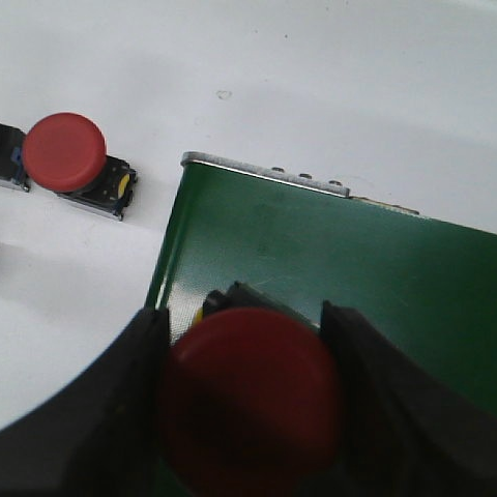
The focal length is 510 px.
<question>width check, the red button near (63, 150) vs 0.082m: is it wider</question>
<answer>no</answer>
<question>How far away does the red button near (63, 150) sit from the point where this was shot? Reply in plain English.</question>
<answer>Judging by eye, the red button near (63, 150) is 0.236m from the camera.</answer>
